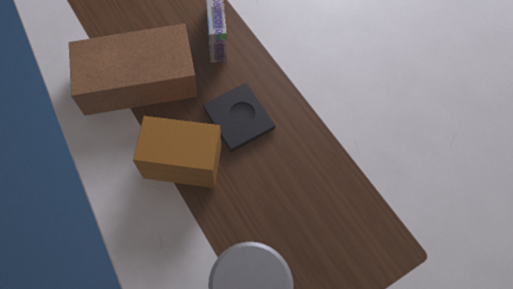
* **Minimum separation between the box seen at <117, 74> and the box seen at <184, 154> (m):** 0.049
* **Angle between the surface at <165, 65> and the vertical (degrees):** 90
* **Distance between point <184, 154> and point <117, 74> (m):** 0.142
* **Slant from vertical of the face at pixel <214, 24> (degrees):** 90
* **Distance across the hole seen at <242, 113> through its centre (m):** 0.033
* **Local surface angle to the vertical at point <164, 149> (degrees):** 90
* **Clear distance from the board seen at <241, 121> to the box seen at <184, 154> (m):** 0.007
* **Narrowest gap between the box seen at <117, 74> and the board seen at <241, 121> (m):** 0.019
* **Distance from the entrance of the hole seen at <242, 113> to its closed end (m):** 0.005
